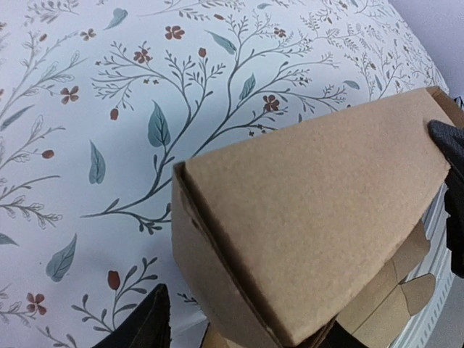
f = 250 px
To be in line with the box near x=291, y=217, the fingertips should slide 1.4 cm right.
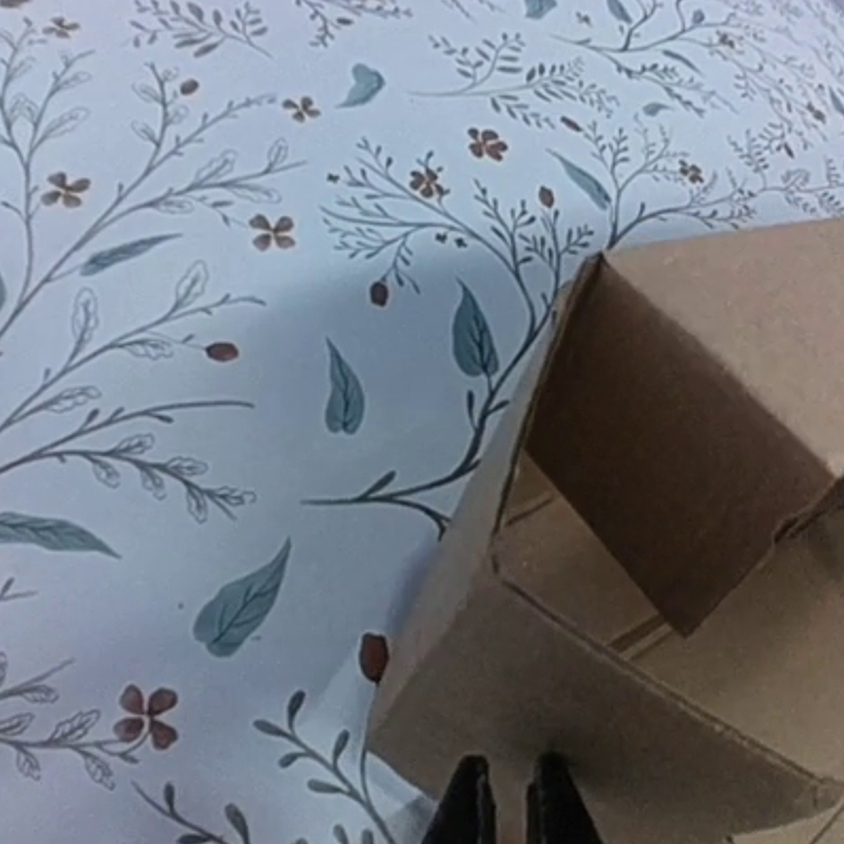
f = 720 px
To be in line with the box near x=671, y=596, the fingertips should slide 2.6 cm right.
